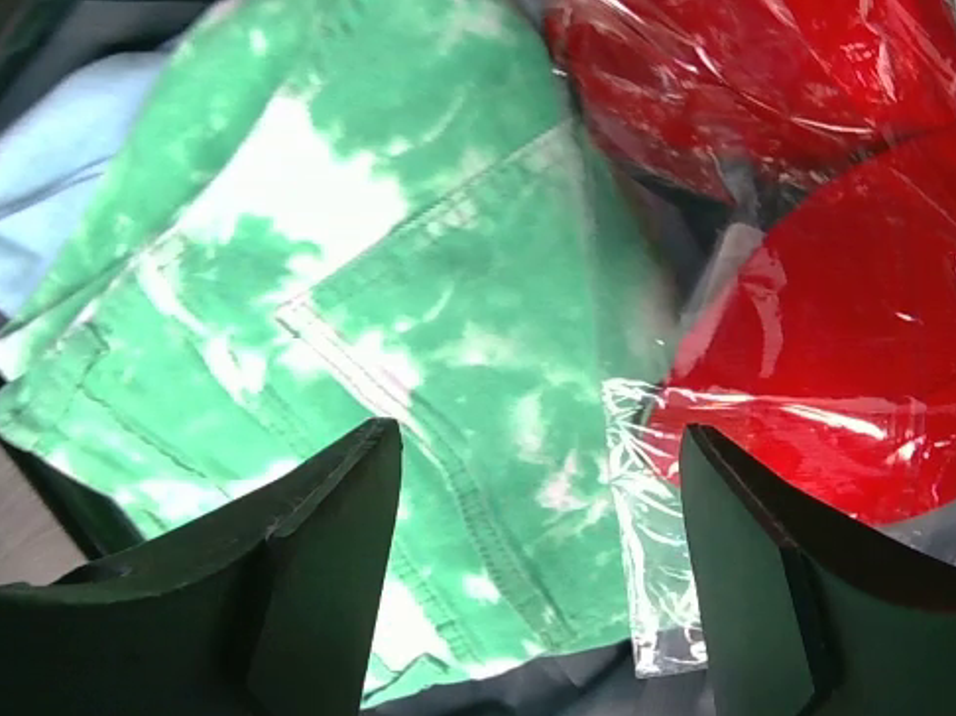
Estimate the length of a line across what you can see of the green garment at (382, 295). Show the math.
Physical size ≈ 18.7 cm
Edges: (140, 118), (605, 459)
Apparent size = √((605 - 140)² + (459 - 118)²) = 577 px
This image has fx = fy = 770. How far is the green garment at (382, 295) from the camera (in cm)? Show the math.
Depth = focal length × physical size / apparent size = 770 × 18.7 / 577 = 25.0 cm
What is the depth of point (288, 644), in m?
0.085
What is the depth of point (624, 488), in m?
0.243
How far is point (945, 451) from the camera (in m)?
0.225
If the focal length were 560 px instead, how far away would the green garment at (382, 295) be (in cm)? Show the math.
Depth = focal length × physical size / apparent size = 560 × 18.7 / 577 = 18.1 cm
